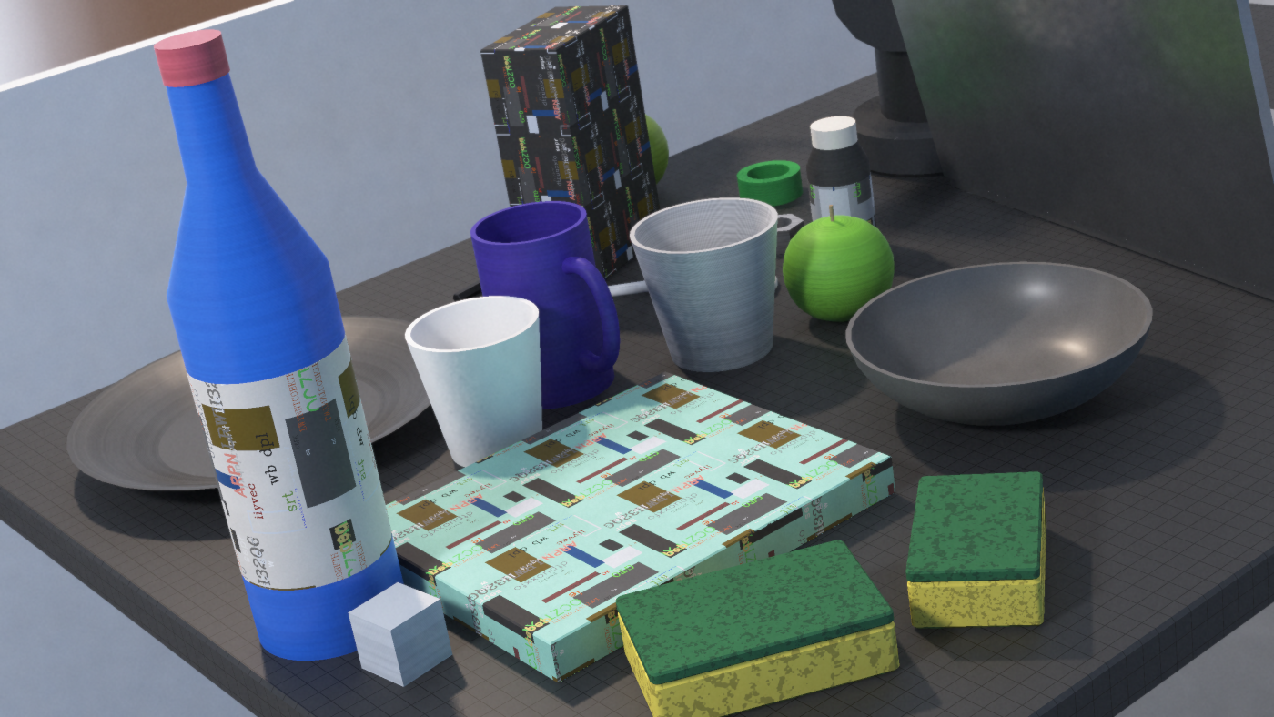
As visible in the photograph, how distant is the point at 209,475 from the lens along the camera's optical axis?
115.2 centimetres

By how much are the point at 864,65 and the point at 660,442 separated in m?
1.09

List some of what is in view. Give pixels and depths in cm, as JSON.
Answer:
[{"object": "bowl", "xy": [1000, 340], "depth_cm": 114.2}, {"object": "box", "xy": [575, 122], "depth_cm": 130.0}]

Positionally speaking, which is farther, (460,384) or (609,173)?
(609,173)

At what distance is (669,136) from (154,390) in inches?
30.94

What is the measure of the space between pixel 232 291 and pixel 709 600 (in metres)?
0.26

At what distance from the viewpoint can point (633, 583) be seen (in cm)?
92.7

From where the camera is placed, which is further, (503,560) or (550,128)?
(550,128)

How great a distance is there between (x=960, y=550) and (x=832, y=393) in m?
0.25

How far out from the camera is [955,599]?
88.2 cm

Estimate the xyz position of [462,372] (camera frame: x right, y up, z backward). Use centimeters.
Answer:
(-9.6, -0.8, -107.8)

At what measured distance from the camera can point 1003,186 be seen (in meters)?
1.35

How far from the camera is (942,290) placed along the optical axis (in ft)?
3.79

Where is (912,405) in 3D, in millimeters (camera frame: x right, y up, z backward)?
(147, -25, -1047)

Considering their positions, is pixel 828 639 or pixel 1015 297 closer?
pixel 828 639

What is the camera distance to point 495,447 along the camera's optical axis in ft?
3.62

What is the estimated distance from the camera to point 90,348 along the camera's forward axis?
1590mm

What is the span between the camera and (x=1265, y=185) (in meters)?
1.10
